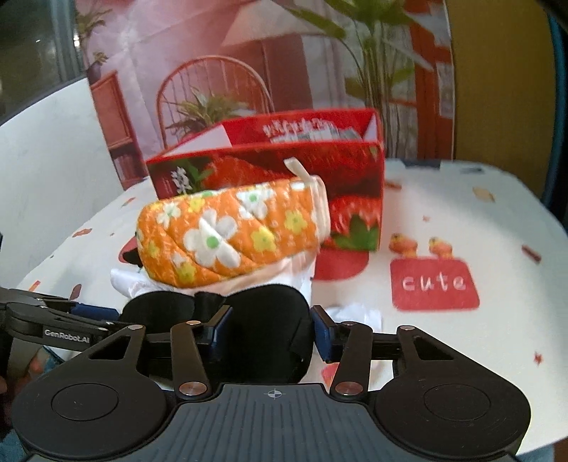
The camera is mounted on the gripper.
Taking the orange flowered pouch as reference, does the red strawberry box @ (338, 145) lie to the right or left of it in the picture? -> Right
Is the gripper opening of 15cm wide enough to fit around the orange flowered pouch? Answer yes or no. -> Yes
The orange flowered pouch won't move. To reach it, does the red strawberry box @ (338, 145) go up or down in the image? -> Down
